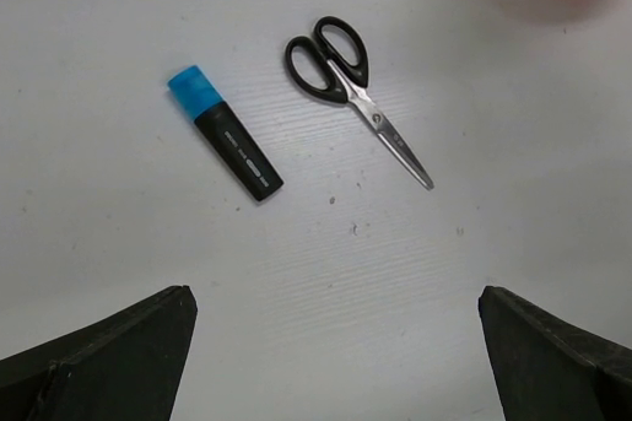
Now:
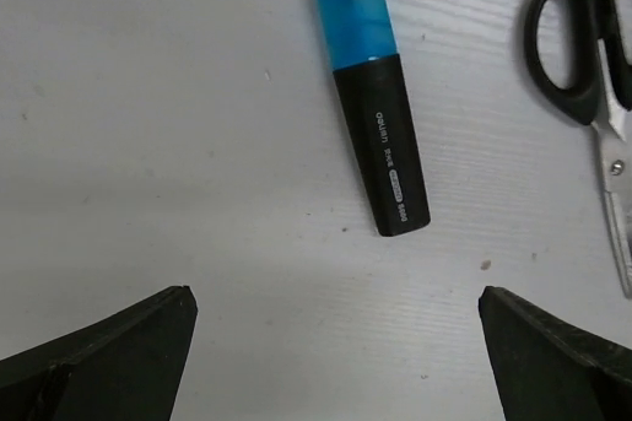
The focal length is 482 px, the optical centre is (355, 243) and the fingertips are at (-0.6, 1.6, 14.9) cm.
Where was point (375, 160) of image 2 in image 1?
[236, 159]
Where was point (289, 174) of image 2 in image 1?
[191, 188]
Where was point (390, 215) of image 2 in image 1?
[258, 186]
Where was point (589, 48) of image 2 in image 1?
[325, 66]
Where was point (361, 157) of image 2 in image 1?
[228, 161]
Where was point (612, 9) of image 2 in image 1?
[327, 43]
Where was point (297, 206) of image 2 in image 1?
[203, 205]
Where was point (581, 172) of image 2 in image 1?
[359, 127]
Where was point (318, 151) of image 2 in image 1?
[203, 169]
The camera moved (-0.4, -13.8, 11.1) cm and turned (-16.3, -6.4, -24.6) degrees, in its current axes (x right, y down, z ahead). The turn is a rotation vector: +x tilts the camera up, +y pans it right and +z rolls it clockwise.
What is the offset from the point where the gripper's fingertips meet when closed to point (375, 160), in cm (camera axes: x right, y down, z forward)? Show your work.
In image 1: (236, 159)
Lens distortion: small
With the camera's turn undone = (236, 159) rotated by (16.3, 6.4, 24.6) degrees = (361, -23)
Shift in y = -23 - 160 = -183 px
Pixels from centre = -23 - 243 = -266 px
Depth = (focal length * move down - pixels from centre * move ahead) / shift = (482 * (-13.8) - (-266) * 11.1) / (-183) = (-6651.6 - (-2952.6)) / (-183) = -3699 / (-183) = 20.2 cm
Right of the camera = (x - centre x) * depth / focal length = (375 - 355) * 20.2 / 482 = 0.8 cm
Down from the camera = (y - centre y) * depth / focal length = (160 - 243) * 20.2 / 482 = -3.5 cm
Offset = (right, down, depth) - fingertips = (0.8, -3.5, 20.2) - (-0.6, 1.6, 14.9) = (1.4, -5.1, 5.3) cm
Would the fingertips close on that exact spot? no
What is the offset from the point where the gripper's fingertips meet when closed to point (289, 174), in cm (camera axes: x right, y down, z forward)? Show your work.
In image 1: (191, 188)
Lens distortion: small
With the camera's turn undone = (191, 188) rotated by (16.3, 6.4, 24.6) degrees = (305, -10)
Shift in y = -10 - 174 = -184 px
Pixels from centre = -10 - 243 = -253 px
Depth = (focal length * move down - pixels from centre * move ahead) / shift = (482 * (-13.8) - (-253) * 11.1) / (-184) = (-6651.6 - (-2808.3)) / (-184) = -3843.3 / (-184) = 20.9 cm
Right of the camera = (x - centre x) * depth / focal length = (289 - 355) * 20.9 / 482 = -2.9 cm
Down from the camera = (y - centre y) * depth / focal length = (174 - 243) * 20.9 / 482 = -3.0 cm
Offset = (right, down, depth) - fingertips = (-2.9, -3.0, 20.9) - (-0.6, 1.6, 14.9) = (-2.3, -4.6, 6.0) cm
Would the fingertips close on that exact spot? no
